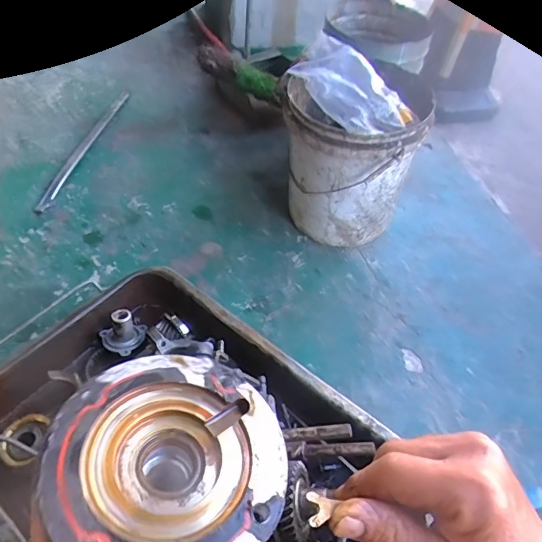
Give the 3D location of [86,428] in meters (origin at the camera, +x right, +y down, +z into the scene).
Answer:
(-0.088, 0.075, 0.212)

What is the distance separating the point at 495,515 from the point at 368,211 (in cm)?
77.6

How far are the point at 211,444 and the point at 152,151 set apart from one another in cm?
111.8

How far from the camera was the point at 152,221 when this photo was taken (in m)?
1.067

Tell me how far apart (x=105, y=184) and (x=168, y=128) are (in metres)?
0.310

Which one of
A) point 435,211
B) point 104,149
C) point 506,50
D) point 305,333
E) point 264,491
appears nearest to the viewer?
point 264,491

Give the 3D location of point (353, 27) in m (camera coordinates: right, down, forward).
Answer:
(0.201, -0.594, 1.089)

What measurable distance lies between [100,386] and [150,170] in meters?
1.021

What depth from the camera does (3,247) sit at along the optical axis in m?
0.971

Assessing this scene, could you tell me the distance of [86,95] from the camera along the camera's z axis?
4.411 feet

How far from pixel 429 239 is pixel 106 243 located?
72.7 cm

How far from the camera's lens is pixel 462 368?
0.854 metres

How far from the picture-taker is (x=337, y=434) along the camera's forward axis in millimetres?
535

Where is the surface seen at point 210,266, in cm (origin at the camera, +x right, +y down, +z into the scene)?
(-13.0, -1.0, 95.8)

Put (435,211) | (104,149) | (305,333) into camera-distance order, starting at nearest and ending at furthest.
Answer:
(305,333), (435,211), (104,149)

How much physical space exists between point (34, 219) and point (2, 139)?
32.4 cm

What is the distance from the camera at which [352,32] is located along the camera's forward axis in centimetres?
109.9

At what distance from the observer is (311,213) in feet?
3.218

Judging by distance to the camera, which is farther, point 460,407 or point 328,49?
point 328,49

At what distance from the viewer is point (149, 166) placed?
1185 mm

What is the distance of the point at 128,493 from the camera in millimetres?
203

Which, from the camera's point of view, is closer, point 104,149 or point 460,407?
point 460,407

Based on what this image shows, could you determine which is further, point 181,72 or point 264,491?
point 181,72
